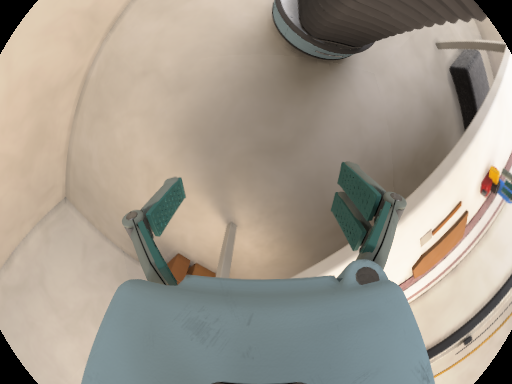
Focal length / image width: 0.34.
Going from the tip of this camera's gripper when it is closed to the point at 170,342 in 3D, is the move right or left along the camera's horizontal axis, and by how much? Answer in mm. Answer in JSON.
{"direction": "left", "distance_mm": 20}

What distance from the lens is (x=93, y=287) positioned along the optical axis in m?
1.031

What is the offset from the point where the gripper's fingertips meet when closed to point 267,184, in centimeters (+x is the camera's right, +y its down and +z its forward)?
(7.0, -4.4, 97.6)

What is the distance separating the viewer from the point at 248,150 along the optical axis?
99.5 cm

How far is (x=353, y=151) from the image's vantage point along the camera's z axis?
0.970 metres

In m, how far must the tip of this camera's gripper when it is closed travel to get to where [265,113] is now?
0.864

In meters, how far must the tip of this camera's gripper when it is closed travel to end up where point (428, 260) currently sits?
0.721

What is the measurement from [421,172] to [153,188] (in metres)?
2.164

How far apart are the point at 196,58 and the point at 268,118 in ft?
1.762

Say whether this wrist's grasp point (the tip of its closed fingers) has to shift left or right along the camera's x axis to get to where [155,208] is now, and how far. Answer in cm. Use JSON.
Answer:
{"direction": "left", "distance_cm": 6.2}

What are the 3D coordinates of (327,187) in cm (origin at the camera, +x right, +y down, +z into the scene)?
(47.9, -3.0, 110.7)

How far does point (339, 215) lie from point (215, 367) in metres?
0.126

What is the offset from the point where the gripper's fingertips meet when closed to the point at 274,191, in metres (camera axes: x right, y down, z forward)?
(0.117, 0.001, 1.001)

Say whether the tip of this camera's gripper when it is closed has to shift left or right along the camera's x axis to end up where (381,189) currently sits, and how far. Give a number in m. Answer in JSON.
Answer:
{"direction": "right", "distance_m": 0.068}

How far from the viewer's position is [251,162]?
103.3cm

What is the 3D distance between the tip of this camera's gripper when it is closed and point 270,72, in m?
0.891

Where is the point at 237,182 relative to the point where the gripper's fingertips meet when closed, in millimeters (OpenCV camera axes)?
(-120, -56, 973)

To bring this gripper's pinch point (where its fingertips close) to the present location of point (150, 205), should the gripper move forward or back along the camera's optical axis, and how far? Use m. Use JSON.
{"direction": "back", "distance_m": 0.037}

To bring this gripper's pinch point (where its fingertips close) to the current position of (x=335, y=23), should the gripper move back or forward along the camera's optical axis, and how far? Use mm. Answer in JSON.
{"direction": "forward", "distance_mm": 185}

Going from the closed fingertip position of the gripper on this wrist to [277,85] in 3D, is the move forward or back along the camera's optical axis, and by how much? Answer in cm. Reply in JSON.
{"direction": "forward", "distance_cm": 67.1}
